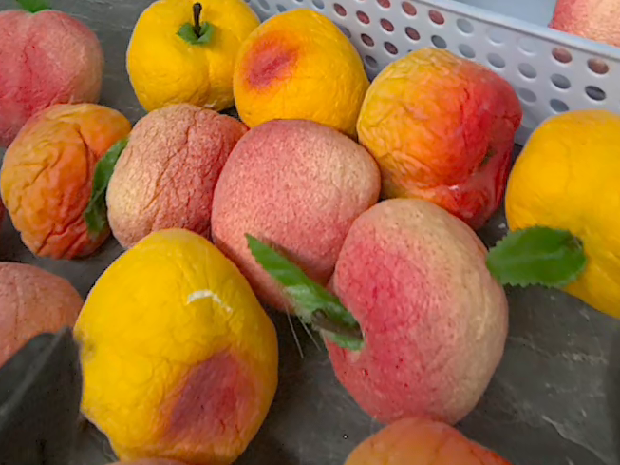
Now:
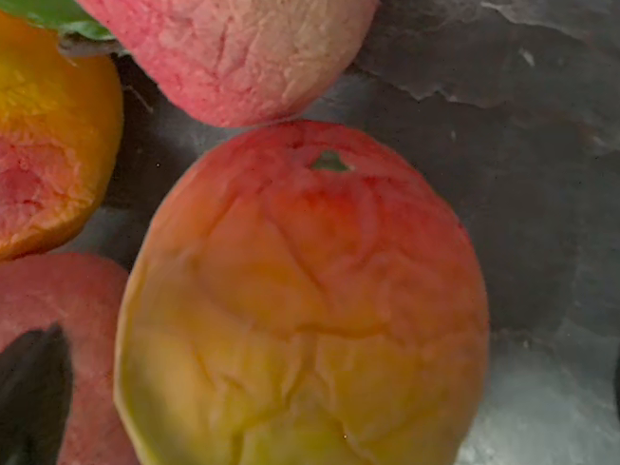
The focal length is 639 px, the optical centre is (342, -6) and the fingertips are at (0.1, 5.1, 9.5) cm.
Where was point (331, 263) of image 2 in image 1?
out of view
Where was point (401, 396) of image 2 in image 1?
out of view
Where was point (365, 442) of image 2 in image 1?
out of view
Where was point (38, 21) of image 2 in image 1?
[295, 295]
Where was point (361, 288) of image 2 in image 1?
out of view
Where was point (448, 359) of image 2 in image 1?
out of view
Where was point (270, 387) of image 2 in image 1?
out of view
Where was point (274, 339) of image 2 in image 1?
out of view
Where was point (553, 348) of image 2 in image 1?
out of view
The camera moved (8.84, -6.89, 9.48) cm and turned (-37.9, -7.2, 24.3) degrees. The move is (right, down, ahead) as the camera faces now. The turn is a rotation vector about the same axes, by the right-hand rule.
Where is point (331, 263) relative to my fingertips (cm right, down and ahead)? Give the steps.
Match in image 1: out of view, so can't triangulate
Estimated depth ≈ 9.4 cm
Right of the camera ≈ -0.2 cm
Down from the camera ≈ 3.7 cm
From the fingertips = (right, down, depth) − fingertips = (-0.2, 3.7, 9.4) − (0.1, 5.1, 9.5) = (-0.3, -1.4, -0.1) cm
Between the fingers? maybe
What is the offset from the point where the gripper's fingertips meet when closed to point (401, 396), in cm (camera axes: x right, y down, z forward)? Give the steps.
Match in image 1: out of view, so can't triangulate
Estimated depth ≈ 9.2 cm
Right of the camera ≈ 0.9 cm
Down from the camera ≈ 5.4 cm
From the fingertips = (right, down, depth) − fingertips = (0.9, 5.4, 9.2) − (0.1, 5.1, 9.5) = (0.8, 0.3, -0.3) cm
Between the fingers? yes
